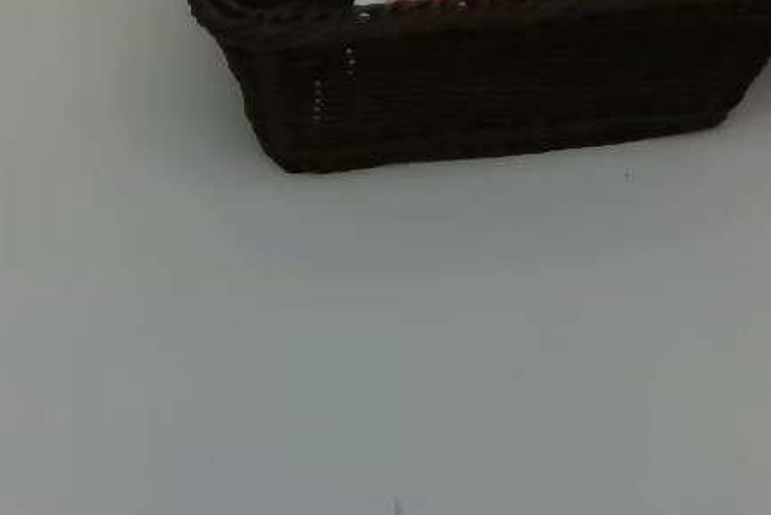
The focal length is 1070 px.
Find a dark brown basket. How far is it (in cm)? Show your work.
Location: (496, 87)
Opposite edges: (229, 64), (766, 64)
Apparent span = 766 − 229 = 537 px
Physical span ≈ 25.1 cm
Depth = focal length × physical span ÷ apparent span = 1070 × 25.1 ÷ 537 = 50.0 cm
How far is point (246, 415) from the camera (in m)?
0.47
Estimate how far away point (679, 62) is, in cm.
49.8
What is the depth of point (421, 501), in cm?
44.2
